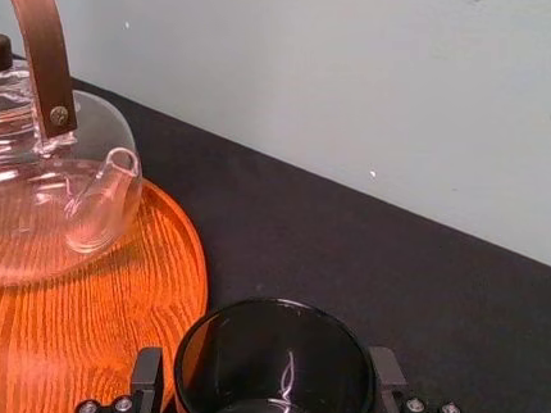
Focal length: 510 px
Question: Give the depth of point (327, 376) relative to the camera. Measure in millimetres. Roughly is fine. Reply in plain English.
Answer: The camera is 195mm from point (327, 376).

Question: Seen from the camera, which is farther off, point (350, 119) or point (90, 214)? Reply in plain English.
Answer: Point (350, 119) is the farther one.

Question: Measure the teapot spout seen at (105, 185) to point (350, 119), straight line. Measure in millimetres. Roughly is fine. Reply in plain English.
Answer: It comes to 206mm.

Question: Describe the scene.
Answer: A clear glass teapot with a brown handle sits on a round orange tray with a wood-grain look. In front, a dark, glossy cup is between the gripper's fingers. The surface below is black, and a plain pale grey wall is behind.

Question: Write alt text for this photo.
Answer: A gripper around a dark, shiny cup beside a clear glass teapot on a round orange tray.

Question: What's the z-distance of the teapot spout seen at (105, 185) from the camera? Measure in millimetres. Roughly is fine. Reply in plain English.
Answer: The teapot spout seen at (105, 185) sits about 244mm away.

